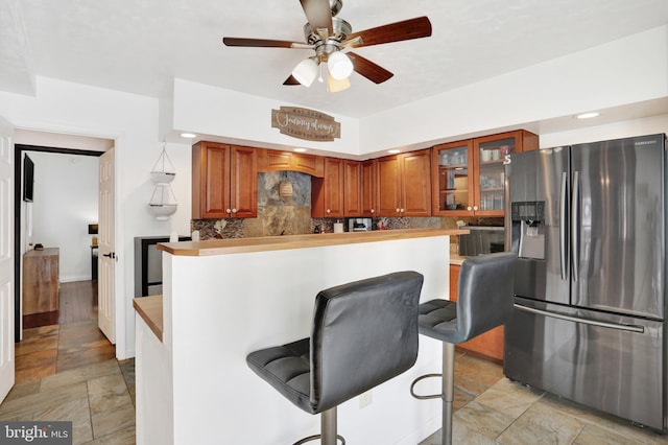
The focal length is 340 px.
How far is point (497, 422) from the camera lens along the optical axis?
2406 mm

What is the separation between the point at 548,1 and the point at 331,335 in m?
2.27

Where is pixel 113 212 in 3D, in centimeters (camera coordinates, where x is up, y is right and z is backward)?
(11, -238, -368)

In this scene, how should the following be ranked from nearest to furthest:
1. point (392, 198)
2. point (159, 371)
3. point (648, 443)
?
1. point (159, 371)
2. point (648, 443)
3. point (392, 198)

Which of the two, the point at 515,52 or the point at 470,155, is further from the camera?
the point at 470,155

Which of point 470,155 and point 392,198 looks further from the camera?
point 392,198

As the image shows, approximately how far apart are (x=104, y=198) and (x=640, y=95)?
515 centimetres

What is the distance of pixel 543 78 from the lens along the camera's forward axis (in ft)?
9.25

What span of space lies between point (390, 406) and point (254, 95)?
122 inches

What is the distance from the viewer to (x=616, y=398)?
92.3 inches

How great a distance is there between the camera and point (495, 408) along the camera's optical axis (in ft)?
8.43

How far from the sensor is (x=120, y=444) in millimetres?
2162

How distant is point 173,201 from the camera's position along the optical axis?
12.4 feet

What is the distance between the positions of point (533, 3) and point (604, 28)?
71cm

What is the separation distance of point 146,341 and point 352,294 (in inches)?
50.5

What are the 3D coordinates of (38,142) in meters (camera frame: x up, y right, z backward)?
(0.88, -3.26, -3.76)

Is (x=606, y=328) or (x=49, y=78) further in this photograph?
(x=49, y=78)

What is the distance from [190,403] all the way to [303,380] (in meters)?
0.51

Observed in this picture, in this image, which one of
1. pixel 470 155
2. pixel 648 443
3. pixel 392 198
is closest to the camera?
pixel 648 443

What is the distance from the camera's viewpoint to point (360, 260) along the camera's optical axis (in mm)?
1878

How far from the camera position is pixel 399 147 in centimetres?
406

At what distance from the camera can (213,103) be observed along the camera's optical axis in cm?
333

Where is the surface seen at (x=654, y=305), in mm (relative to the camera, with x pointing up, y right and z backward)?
(-534, 2066, -2197)
